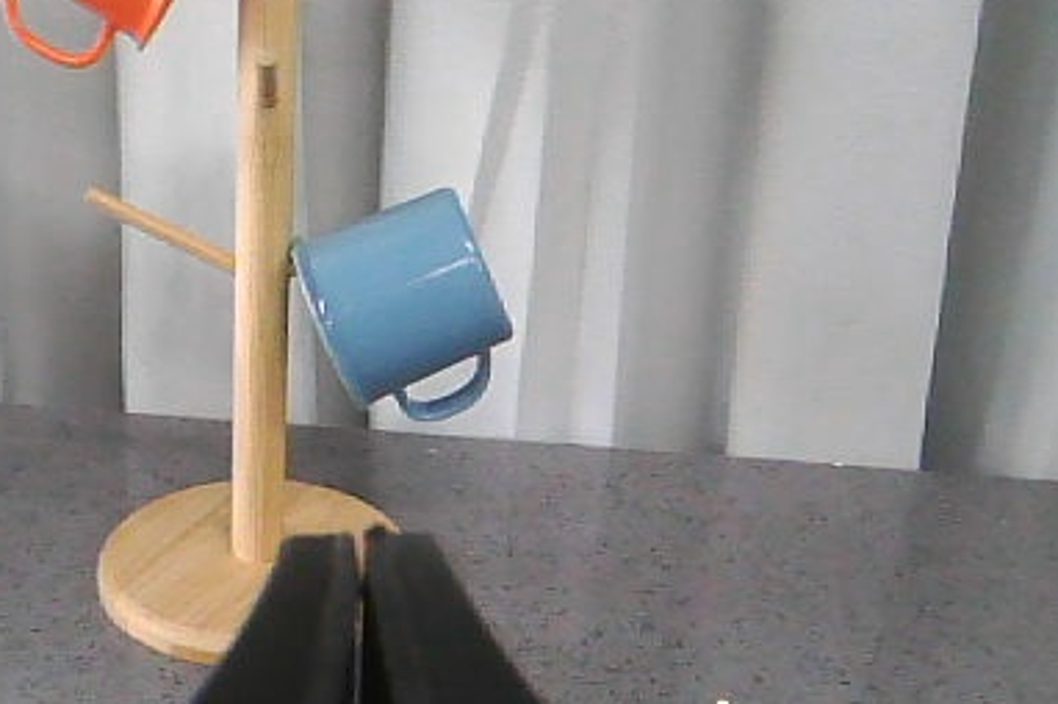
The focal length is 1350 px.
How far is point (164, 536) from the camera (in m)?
0.572
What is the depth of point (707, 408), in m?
0.693
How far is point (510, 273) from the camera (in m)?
0.661
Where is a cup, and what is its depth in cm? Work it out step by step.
Pixel: (397, 286)
Opposite edges: (324, 348), (491, 279)
Apparent size = sqrt((491 - 324)^2 + (348 - 279)^2) = 181 px
Real size ≈ 6.7 cm
Distance from the camera = focal length * real size / apparent size = 1350 * 6.7 / 181 = 50.0 cm
